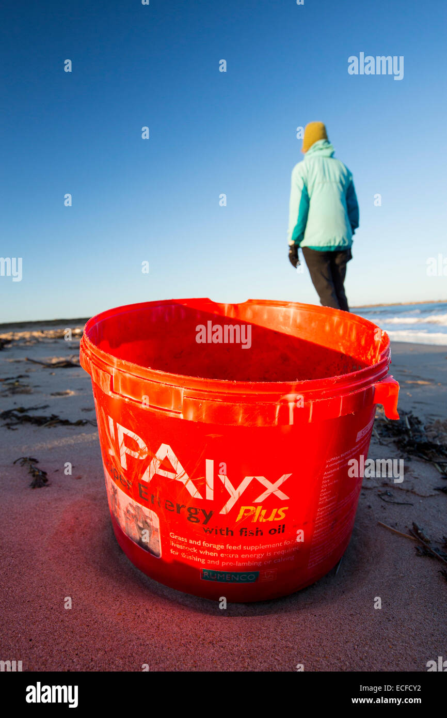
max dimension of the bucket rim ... 0.347 meters
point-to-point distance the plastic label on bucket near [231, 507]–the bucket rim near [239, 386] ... 0.154 meters
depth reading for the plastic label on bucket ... 0.512 meters
